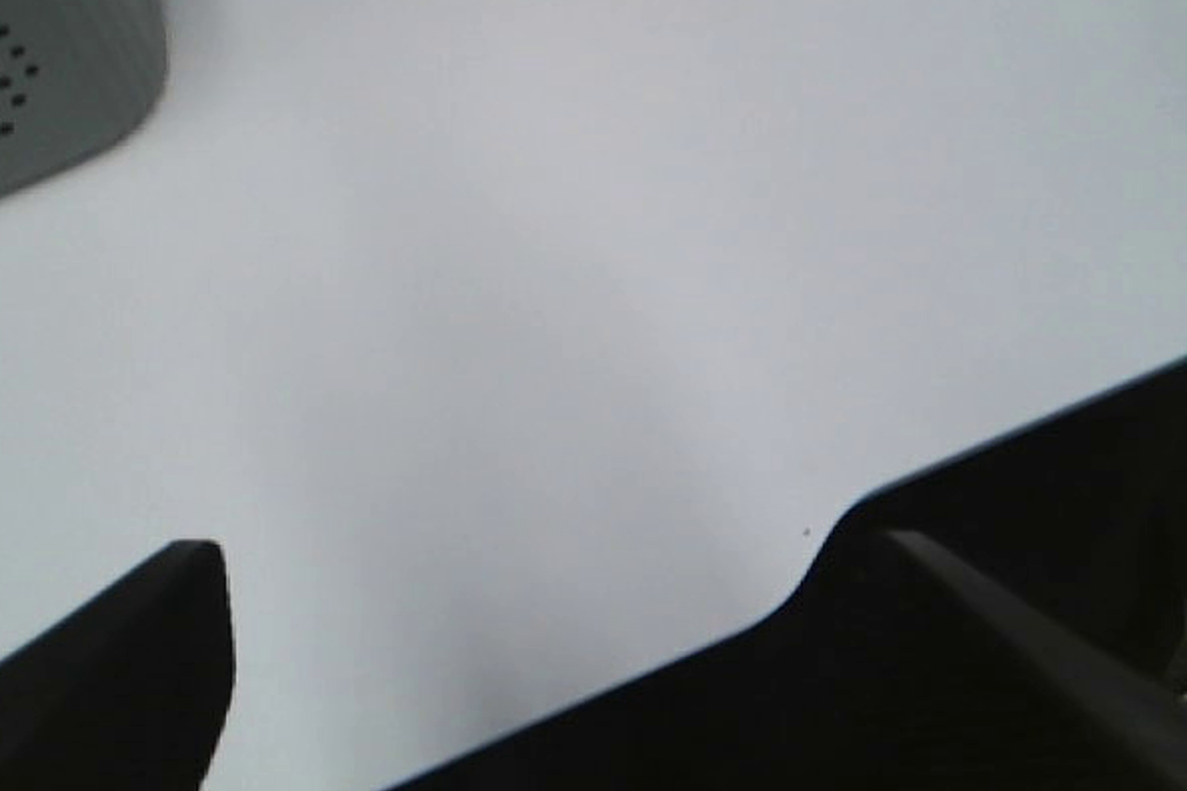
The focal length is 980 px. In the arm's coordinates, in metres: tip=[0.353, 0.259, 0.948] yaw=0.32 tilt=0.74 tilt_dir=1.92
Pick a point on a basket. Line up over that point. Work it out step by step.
Basket: at (19, 59)
Going straight down, the gripper lands at: (542, 689)
Offset right in the picture: about -0.182 m
Offset up in the picture: about 0.200 m
Picture right, in the arm's axes = (cos(yaw), sin(yaw)) = (cos(0.32), sin(0.32)) = (0.949, 0.315)
Picture up, in the arm's axes = (-sin(yaw), cos(yaw)) = (-0.315, 0.949)
Move = offset right * picture right + offset up * picture up = -0.182 * (0.949, 0.315) + 0.200 * (-0.315, 0.949) = (-0.236, 0.132) m
New position = tip + move = (0.353, 0.259) + (-0.236, 0.132) = (0.117, 0.391) m
Distance to move = sqrt((-0.236)^2 + 0.132^2) = 0.270 m
Already lined up (within 0.02 m)? 0.270 >= 0.02, so no
